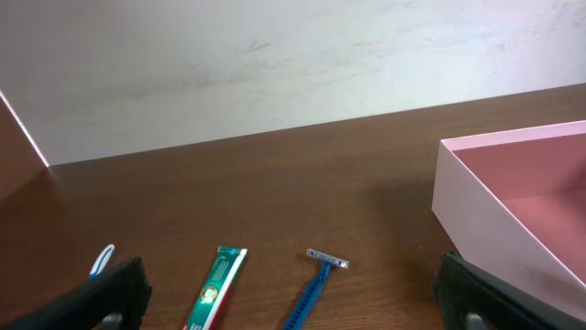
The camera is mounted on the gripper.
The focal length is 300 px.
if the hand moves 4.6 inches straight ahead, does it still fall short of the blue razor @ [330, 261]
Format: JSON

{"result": true}

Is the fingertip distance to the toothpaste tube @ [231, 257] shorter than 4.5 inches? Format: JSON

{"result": false}

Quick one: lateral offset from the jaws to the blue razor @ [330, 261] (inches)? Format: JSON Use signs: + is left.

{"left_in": -1.5}

